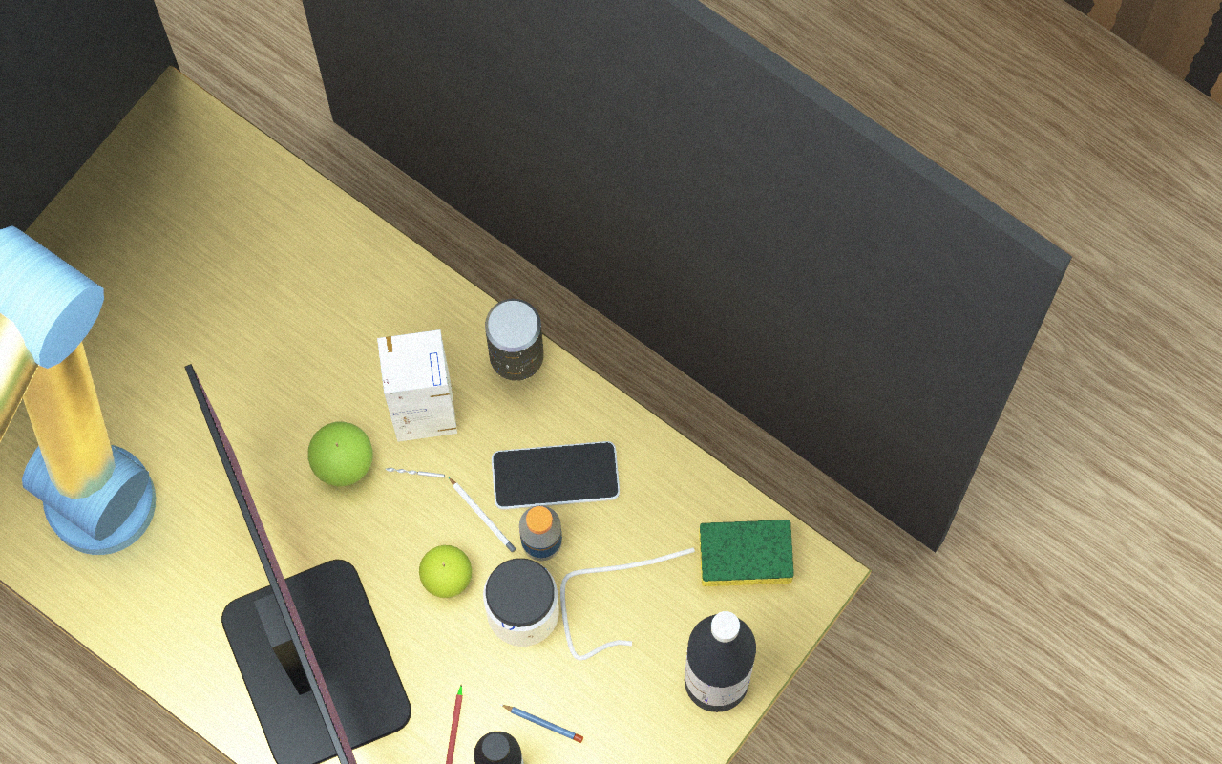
Query: When you look at this photo, can you tell me which of the two, the pen @ column 544, row 723 or the spot at column 896, row 40, is positioned farther away from the camera that took it? Answer in JSON.
Result: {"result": "spot at column 896, row 40"}
Query: Depth reading at the jar @ column 521, row 602? Use cm. No need to be exact. Answer in JSON.
Result: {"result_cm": 319}
Query: How do the spot at column 386, row 674 and the spot at column 1216, row 540 compare, which is closer to the camera? Answer in JSON.
Result: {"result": "spot at column 386, row 674"}
Query: What's the straight distance from the spot at column 1059, row 669 over to the spot at column 775, row 556? Use cm. No need to be exact. Answer in JSON.
Result: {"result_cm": 84}
